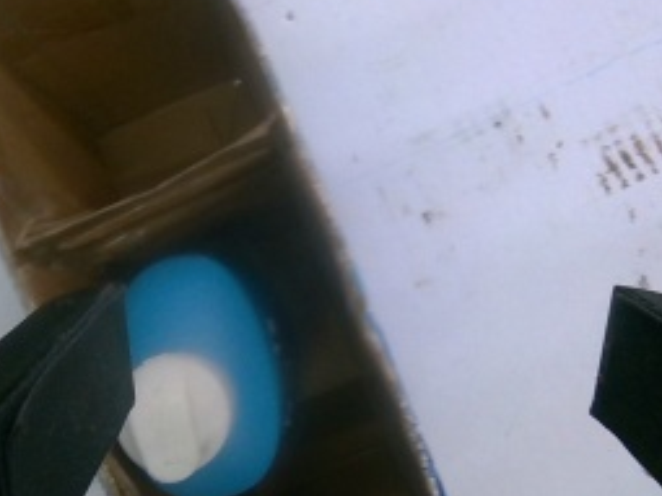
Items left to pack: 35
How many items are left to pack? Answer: 35 items
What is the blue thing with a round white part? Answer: A bottle with a cap
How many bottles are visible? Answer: One
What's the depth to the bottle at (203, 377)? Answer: 15.6 centimetres.
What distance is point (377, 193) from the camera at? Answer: 35.8 centimetres.
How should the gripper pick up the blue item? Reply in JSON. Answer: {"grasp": "close the jaws on opposite sides of the body", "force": "gentle but firm", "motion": "lift straight out of the compartment", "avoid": "hitting the cardboard walls"}
